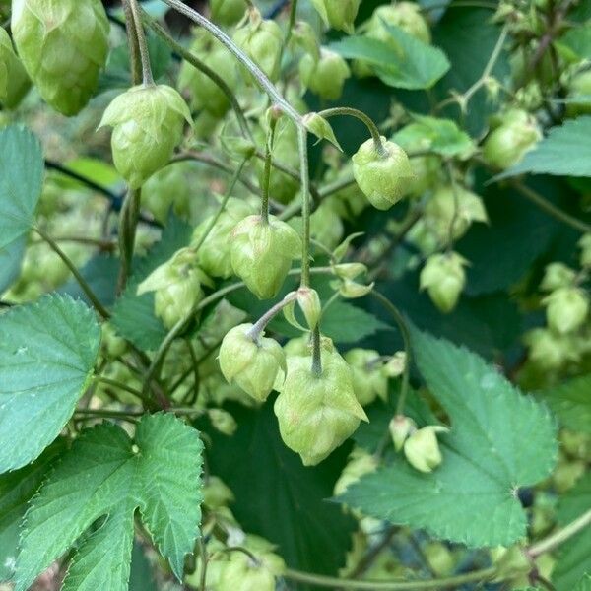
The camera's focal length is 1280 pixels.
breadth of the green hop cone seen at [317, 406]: 0.9 inches
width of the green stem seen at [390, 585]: 0.1 inches
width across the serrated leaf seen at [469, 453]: 2.1 inches
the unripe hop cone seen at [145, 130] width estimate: 0.8 inches
